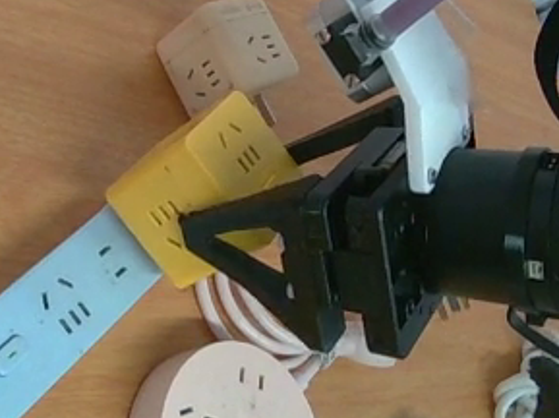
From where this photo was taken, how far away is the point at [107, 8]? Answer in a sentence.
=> From the lens, the point at [107, 8] is about 17.6 inches away.
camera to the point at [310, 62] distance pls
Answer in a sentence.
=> Measured from the camera, the point at [310, 62] is 22.6 inches away.
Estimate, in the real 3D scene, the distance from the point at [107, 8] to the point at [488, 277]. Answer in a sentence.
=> The 3D distance between the point at [107, 8] and the point at [488, 277] comes to 11.2 inches.
